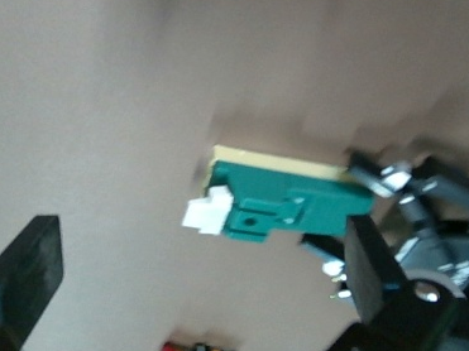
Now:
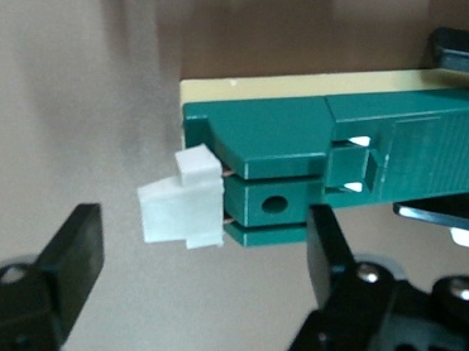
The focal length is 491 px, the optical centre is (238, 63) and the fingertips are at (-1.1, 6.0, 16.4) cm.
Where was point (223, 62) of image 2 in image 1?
[240, 140]
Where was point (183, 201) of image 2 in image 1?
[208, 211]
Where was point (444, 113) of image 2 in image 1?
[342, 197]
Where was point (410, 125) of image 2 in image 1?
[324, 199]
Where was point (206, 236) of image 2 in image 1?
[211, 229]
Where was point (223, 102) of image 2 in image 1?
[237, 164]
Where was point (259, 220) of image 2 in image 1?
[239, 227]
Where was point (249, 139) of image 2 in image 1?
[246, 188]
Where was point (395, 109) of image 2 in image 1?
[319, 189]
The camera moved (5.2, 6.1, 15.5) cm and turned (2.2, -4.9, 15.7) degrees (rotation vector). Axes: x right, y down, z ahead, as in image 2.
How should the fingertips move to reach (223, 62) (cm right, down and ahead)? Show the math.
Match in image 1: (240, 140)
Lens distortion: small
With the camera's turn undone = (240, 140) rotated by (-2.2, 4.9, -15.7) degrees = (305, 150)
Disparity in y = 150 - 62 = 88 px
Pixels from centre = 150 - 63 = 87 px
Depth = (focal length × move down - pixels from centre × move ahead) / disparity = (491 × 6.1 - 87 × 15.5) / 88 = (2995.1 - 1348.5) / 88 = 1646.6 / 88 = 18.7 cm
Right of the camera = (x - centre x) × depth / focal length = (223 - 238) × 18.7 / 491 = -0.6 cm
Down from the camera = (y - centre y) × depth / focal length = (62 - 63) × 18.7 / 491 = 0.0 cm
Offset = (right, down, depth) - fingertips = (-0.6, 0.0, 18.7) - (-1.1, 6.0, 16.4) = (0.5, -6.0, 2.3) cm
Between the fingers? no
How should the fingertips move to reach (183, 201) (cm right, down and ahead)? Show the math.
Match in image 1: (208, 211)
Lens distortion: small
With the camera's turn undone = (208, 211) rotated by (-2.2, 4.9, -15.7) degrees = (294, 229)
Disparity in x = 294 - 183 = 111 px
Pixels from centre = 294 - 238 = 56 px
Depth = (focal length × move right - pixels from centre × move ahead) / disparity = (491 × 5.2 - 56 × 15.5) / 111 = (2553.2 - 868) / 111 = 1685.2 / 111 = 15.2 cm
Right of the camera = (x - centre x) × depth / focal length = (183 - 238) × 15.2 / 491 = -1.7 cm
Down from the camera = (y - centre y) × depth / focal length = (201 - 63) × 15.2 / 491 = 4.3 cm
Offset = (right, down, depth) - fingertips = (-1.7, 4.3, 15.2) - (-1.1, 6.0, 16.4) = (-0.6, -1.7, -1.2) cm
Between the fingers? no
